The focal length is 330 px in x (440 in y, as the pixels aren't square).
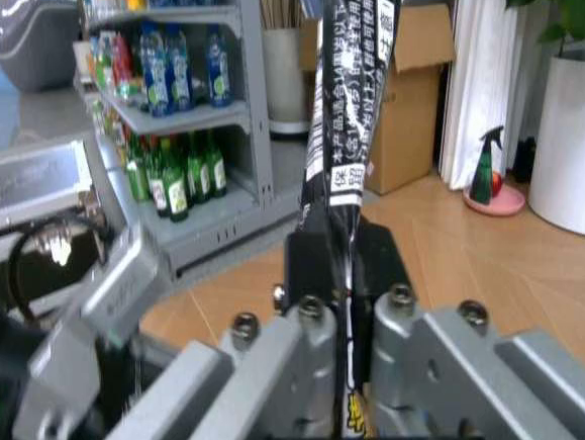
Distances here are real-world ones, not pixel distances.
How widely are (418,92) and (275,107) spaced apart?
2.956 ft

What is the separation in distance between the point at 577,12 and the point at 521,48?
0.39m

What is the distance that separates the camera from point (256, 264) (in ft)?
3.50

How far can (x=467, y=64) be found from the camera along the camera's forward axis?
49.06 inches

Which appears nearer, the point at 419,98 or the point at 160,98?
the point at 160,98

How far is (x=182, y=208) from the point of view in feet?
3.56

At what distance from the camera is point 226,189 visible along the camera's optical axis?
4.089 ft

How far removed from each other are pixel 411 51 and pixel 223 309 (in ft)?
3.14

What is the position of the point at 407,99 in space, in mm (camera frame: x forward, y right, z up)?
(1313, 471, 369)

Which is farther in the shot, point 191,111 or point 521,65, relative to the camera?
point 521,65

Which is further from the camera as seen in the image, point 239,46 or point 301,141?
point 301,141

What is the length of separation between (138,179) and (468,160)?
1.29 m

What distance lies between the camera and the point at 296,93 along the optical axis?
184.8cm

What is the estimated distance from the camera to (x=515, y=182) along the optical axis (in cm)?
139.2

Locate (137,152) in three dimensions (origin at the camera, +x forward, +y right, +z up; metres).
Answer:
(1.182, -0.562, 0.185)

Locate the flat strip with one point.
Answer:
[352, 104]

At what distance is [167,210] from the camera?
3.574ft

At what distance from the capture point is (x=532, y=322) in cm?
79.6
